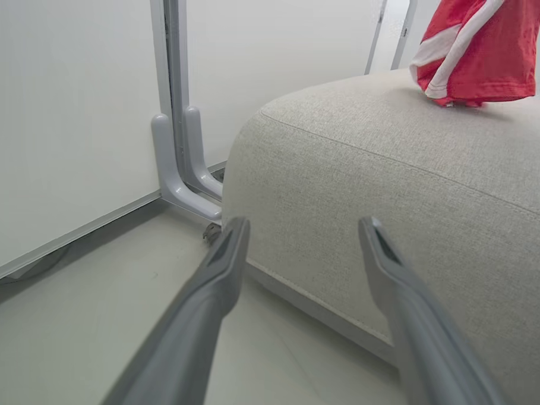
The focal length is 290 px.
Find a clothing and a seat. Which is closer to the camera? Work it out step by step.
Clothing: pixel (476, 53), depth ~ 36.0 cm
Seat: pixel (467, 197), depth ~ 27.3 cm
Compare the depths: 27.3 < 36.0
Closer: seat
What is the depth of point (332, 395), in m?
0.42
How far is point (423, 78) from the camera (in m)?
0.42
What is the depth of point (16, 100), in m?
0.35
